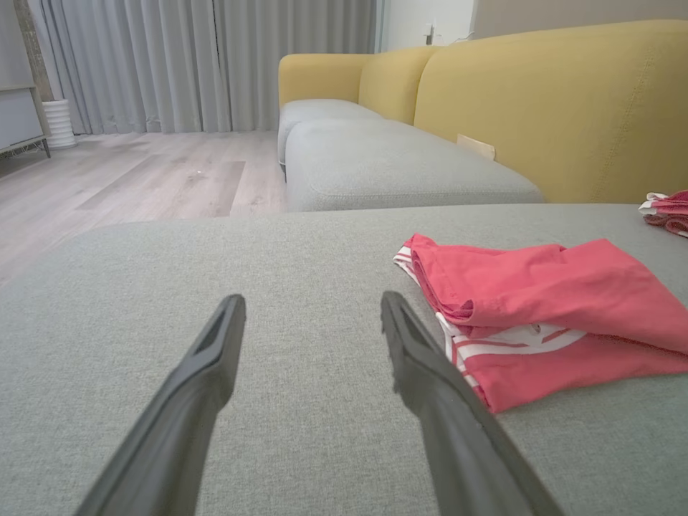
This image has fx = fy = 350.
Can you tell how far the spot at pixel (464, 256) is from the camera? 32.3 centimetres
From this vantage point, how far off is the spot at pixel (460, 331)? 26.0 centimetres
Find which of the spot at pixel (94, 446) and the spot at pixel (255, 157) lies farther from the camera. The spot at pixel (255, 157)
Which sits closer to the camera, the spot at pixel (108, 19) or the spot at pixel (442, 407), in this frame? The spot at pixel (442, 407)
